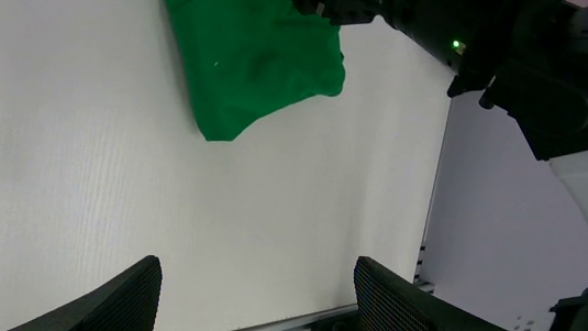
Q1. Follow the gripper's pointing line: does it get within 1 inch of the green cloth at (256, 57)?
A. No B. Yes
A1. A. No

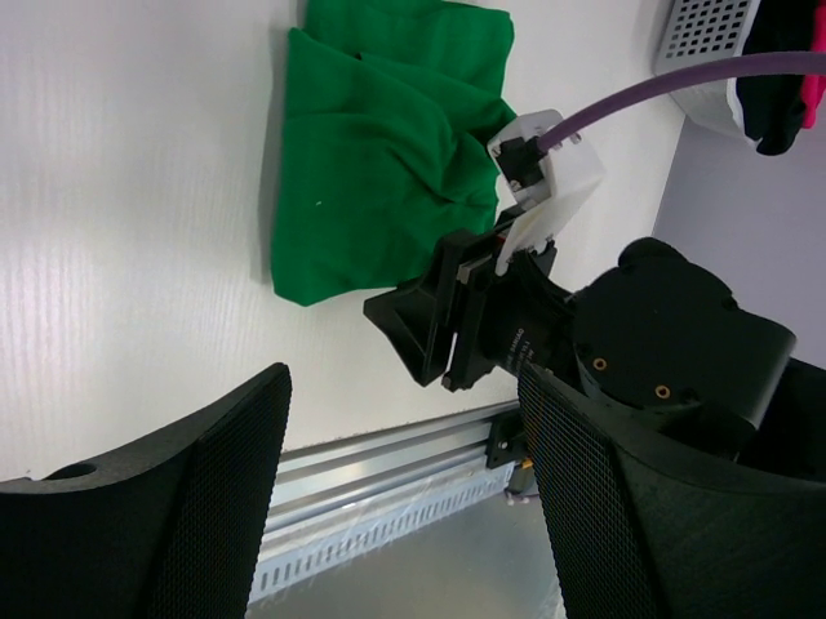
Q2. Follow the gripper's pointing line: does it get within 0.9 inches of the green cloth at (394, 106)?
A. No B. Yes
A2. A. No

